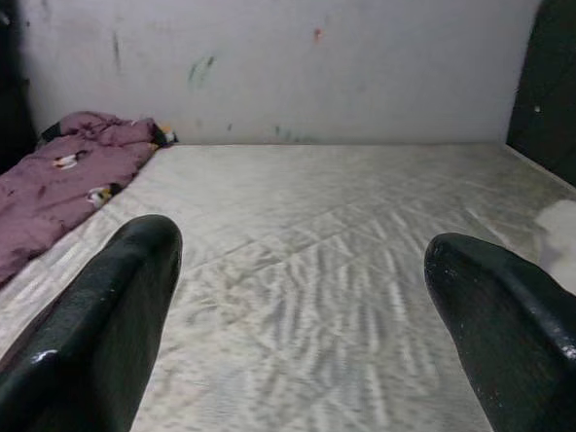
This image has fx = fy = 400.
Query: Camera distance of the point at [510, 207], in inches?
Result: I'd estimate 40.2 inches.
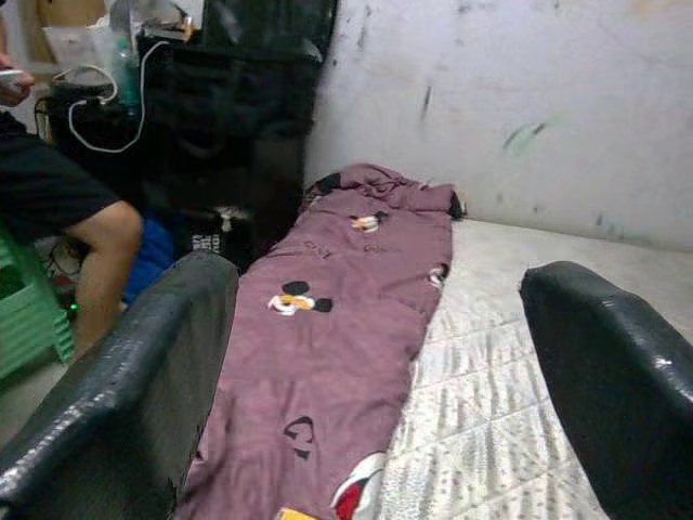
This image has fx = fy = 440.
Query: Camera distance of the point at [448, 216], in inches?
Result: I'd estimate 53.0 inches.
